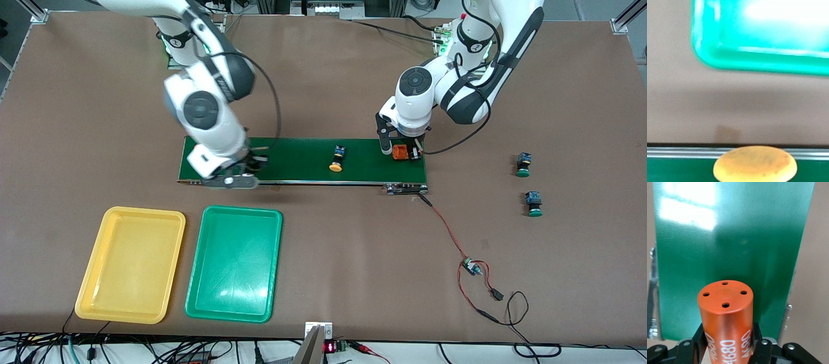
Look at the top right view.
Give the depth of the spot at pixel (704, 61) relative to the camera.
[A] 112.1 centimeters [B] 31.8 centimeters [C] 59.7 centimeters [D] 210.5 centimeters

[B]

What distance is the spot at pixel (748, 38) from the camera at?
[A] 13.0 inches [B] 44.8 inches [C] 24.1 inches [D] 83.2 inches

[A]

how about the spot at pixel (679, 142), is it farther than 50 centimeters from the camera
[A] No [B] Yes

[A]

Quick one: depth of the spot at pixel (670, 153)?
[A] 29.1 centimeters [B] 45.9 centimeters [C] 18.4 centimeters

[A]

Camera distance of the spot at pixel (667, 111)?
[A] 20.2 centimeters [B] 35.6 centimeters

[B]

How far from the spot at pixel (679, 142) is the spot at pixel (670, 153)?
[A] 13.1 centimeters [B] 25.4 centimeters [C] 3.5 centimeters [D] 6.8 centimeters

[D]

